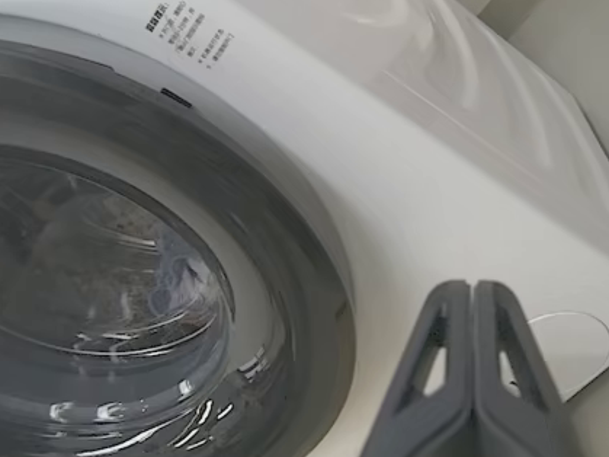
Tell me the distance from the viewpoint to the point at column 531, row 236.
It's about 53.0 cm away.
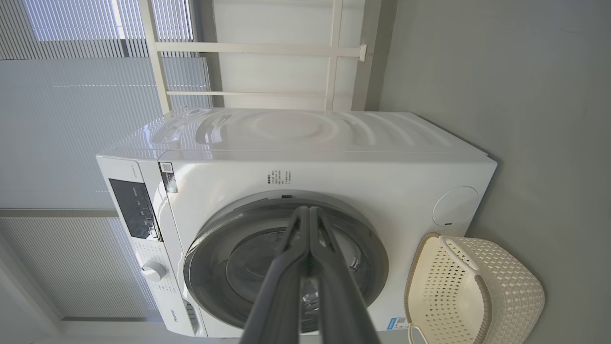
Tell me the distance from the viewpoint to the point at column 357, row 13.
It's about 112.0 cm away.
